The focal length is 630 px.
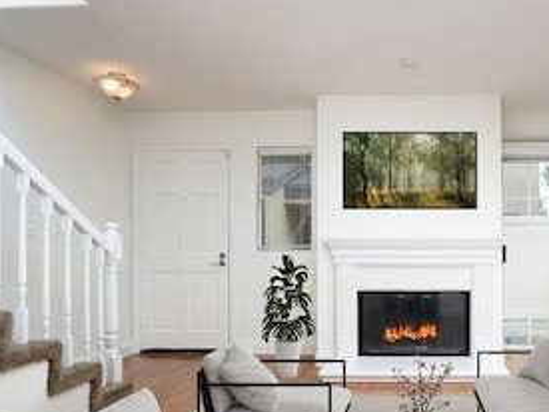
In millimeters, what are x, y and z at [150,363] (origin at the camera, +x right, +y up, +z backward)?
(-1281, -1701, -7169)

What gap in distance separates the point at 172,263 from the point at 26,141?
2.25 metres

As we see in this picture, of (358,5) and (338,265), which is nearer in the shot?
(358,5)

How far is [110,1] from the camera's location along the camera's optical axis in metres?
4.50

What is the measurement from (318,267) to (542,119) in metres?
3.11

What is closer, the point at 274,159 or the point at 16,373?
the point at 16,373

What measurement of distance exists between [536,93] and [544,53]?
1.37 m

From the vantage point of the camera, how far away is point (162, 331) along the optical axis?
7.76 meters

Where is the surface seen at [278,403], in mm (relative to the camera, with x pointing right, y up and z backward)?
(33, -1187, -3834)

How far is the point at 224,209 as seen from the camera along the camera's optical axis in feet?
25.1

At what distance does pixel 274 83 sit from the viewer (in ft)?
20.7

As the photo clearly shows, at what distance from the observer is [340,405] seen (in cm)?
386

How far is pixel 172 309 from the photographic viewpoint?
774 cm

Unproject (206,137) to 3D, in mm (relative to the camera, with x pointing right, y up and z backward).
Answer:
(-728, 781, -7732)

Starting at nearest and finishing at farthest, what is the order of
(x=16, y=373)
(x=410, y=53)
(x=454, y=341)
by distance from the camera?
(x=16, y=373)
(x=410, y=53)
(x=454, y=341)

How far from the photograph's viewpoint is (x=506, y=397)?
3.54m

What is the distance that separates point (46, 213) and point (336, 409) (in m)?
2.13

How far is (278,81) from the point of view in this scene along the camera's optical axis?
6226mm

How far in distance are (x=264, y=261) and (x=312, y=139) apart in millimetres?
1511

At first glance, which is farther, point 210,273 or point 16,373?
point 210,273

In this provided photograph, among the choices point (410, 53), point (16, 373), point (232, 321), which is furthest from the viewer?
point (232, 321)

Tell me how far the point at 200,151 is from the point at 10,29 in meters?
2.69

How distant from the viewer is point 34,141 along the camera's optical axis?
246 inches
